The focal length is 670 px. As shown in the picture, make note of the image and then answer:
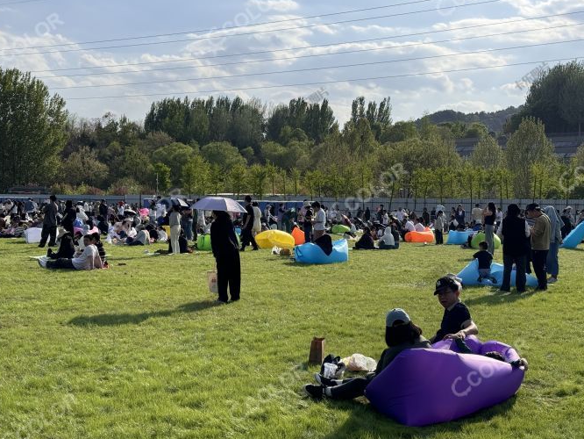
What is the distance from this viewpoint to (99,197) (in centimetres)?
5117

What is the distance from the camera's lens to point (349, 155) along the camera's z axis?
63658 millimetres

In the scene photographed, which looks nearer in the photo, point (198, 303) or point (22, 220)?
point (198, 303)

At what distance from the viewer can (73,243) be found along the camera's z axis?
17.2 metres

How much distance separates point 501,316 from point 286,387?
198 inches

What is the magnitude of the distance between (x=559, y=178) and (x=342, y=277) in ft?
135

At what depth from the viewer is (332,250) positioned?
715 inches

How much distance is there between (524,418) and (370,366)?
1.91 metres

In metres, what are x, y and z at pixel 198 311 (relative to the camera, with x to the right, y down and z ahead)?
(-1.52, 1.49, 10.83)

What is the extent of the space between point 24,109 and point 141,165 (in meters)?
13.8

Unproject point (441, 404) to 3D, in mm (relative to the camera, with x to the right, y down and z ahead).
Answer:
(1265, 1562, 5635)

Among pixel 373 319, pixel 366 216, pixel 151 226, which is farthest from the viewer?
pixel 366 216

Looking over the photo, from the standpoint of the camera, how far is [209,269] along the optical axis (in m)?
16.5

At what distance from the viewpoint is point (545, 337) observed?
8.96 metres

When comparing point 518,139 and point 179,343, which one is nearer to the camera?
point 179,343

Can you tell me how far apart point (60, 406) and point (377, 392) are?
285cm

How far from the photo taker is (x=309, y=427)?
18.4 feet

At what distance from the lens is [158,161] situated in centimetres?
7434

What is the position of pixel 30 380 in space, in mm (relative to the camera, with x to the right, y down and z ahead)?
(-2675, 1645, 6753)

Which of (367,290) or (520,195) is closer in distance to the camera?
(367,290)

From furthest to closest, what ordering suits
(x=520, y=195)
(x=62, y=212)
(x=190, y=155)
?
(x=190, y=155) → (x=520, y=195) → (x=62, y=212)

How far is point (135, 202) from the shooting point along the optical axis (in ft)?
158

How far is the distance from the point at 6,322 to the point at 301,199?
142 feet
